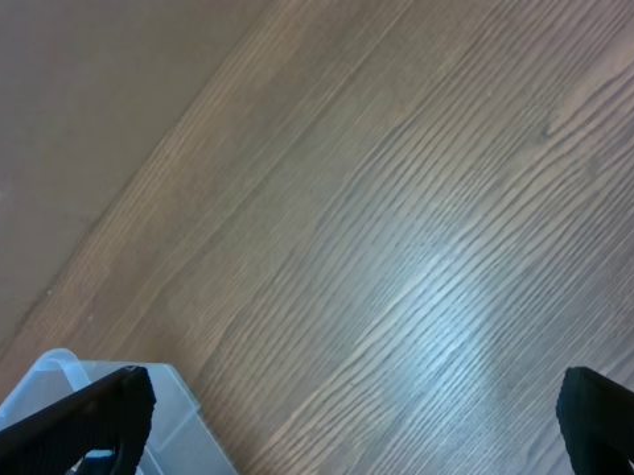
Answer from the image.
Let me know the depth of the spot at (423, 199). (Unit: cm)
41
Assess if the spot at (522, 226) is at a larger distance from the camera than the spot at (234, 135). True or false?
false
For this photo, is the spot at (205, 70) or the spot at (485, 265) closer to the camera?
spot at (485, 265)
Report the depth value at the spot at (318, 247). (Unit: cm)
45
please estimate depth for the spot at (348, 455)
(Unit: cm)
40
